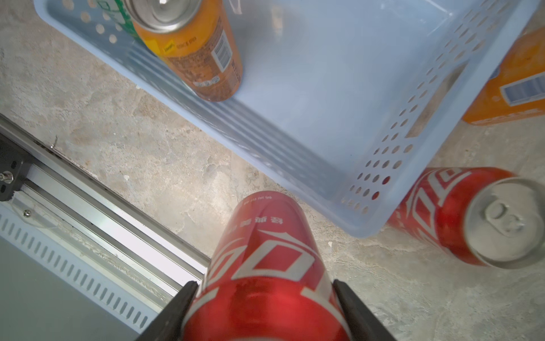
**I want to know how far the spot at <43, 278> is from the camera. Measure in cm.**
26.6 cm or so.

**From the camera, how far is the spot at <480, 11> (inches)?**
Around 6.6 in.

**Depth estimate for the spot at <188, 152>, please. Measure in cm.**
It's about 24.5 cm away.

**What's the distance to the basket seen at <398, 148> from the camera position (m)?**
Roughly 0.169 m from the viewpoint.

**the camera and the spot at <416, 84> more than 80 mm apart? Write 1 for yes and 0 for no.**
1

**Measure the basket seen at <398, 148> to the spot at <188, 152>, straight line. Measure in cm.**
About 22.8 cm, straight-line.

